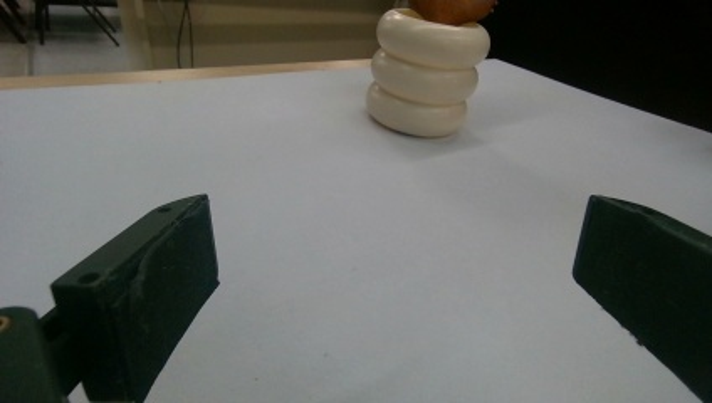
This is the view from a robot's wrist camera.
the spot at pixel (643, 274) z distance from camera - 75 millimetres.
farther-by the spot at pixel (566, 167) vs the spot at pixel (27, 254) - 173 millimetres.
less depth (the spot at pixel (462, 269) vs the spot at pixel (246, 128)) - The spot at pixel (462, 269).
